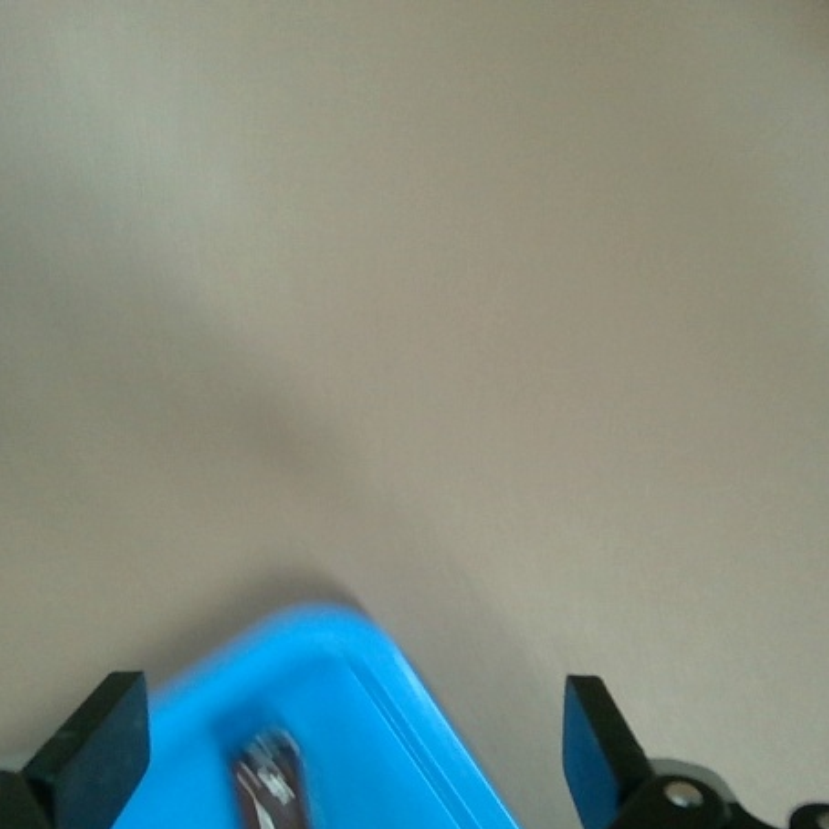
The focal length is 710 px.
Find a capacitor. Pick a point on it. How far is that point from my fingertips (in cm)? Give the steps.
Where the fingertips would meet: pixel (355, 713), depth ≈ 16.4 cm
Capacitor: pixel (271, 798), depth ≈ 27.4 cm
Ahead = object depth - fingertip depth = 27.4 - 16.4 = 11.0 cm
Right of the fingertips ≈ -4.0 cm
Down from the fingertips ≈ 7.5 cm
Straight-line distance = sqrt(ahead^2 + right^2 + down^2) = sqrt(11.0^2 + (-4.0)^2 + 7.5^2) = 13.9 cm
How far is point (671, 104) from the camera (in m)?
0.312
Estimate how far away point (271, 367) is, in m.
0.297
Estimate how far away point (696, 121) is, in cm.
31.3
